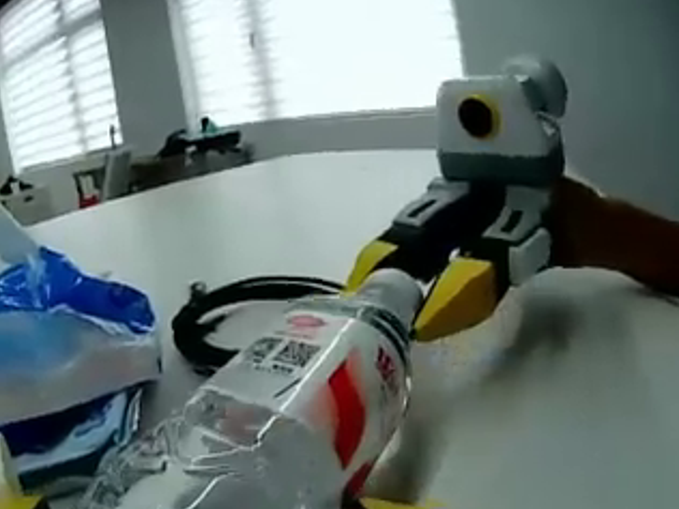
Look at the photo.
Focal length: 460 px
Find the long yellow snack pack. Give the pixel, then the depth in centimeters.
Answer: I can't tell, because I don't see any long yellow snack pack.
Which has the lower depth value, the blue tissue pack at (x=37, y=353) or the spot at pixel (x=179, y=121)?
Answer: the blue tissue pack at (x=37, y=353)
